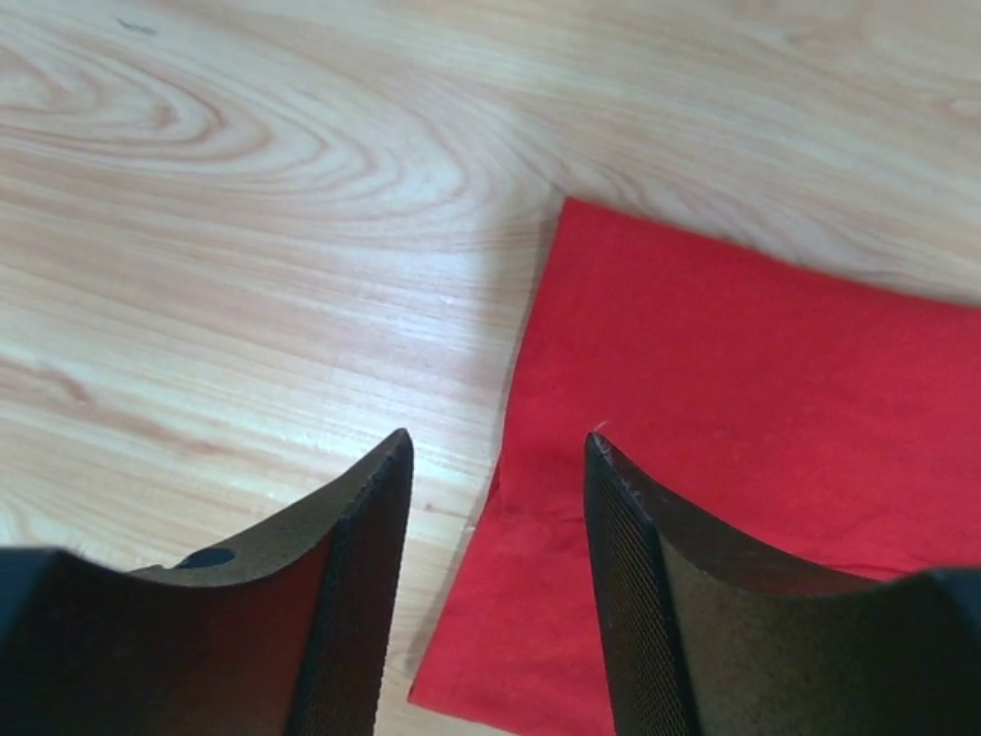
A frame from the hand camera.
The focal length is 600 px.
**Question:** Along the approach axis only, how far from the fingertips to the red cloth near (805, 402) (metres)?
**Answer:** I'd say 0.052m.

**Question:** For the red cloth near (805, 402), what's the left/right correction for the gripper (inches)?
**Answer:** Approximately 4.4in right.

